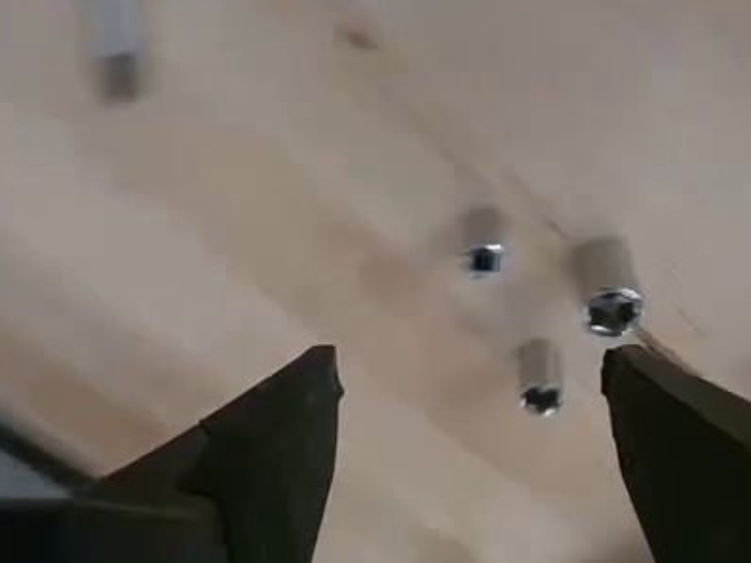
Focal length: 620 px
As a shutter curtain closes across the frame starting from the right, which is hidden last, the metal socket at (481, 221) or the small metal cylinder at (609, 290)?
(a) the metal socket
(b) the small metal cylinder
a
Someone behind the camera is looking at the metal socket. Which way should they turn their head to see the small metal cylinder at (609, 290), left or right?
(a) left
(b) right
b
